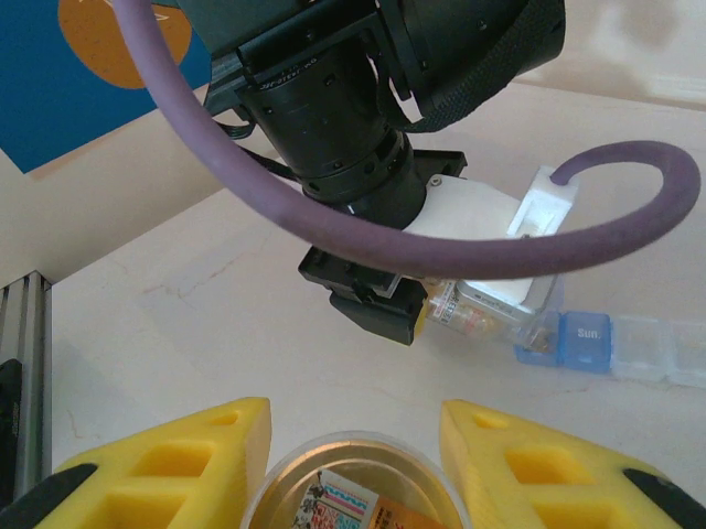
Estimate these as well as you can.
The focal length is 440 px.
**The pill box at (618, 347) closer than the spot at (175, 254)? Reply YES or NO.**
YES

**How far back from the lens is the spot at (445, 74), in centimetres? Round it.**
That's 16 cm.

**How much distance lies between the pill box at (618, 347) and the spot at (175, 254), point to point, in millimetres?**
Somewhere around 492 mm.

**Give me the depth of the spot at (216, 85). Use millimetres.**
Roughly 174 mm from the viewpoint.

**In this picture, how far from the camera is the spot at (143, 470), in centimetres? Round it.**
7 cm from the camera.

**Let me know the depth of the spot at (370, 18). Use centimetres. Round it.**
It's roughly 15 cm from the lens.

